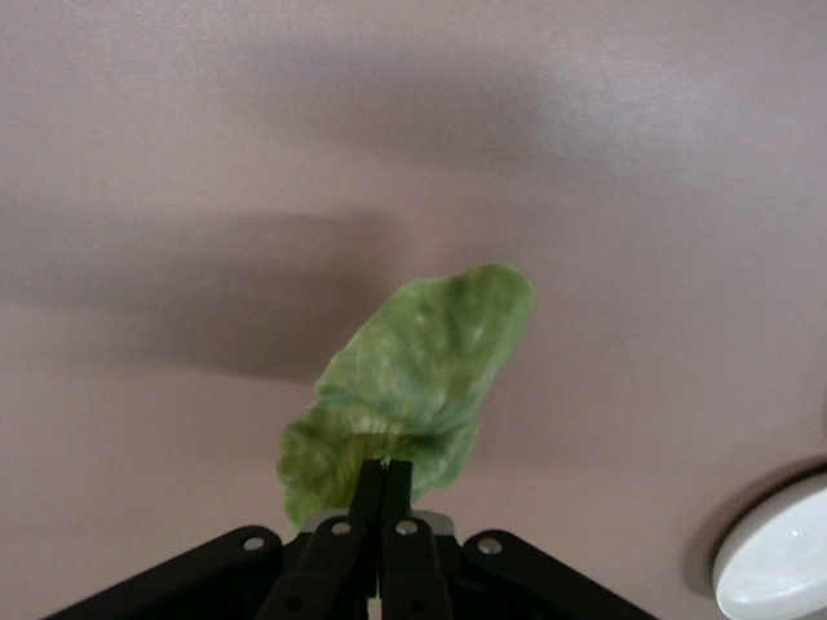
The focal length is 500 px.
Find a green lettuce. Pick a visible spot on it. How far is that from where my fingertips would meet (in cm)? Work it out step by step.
Where the fingertips would meet: at (386, 504), depth ≈ 16.4 cm
Green lettuce: at (403, 390), depth ≈ 15.7 cm
Forward = object depth - fingertip depth = 15.7 - 16.4 = -0.7 cm
Right of the fingertips ≈ 0.6 cm
Down from the fingertips ≈ -3.9 cm
Distance = sqrt(forward^2 + right^2 + down^2) = sqrt((-0.7)^2 + 0.6^2 + (-3.9)^2) = 4.0 cm
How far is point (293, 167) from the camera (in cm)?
22.9
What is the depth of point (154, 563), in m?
0.332
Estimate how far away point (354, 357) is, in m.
0.159
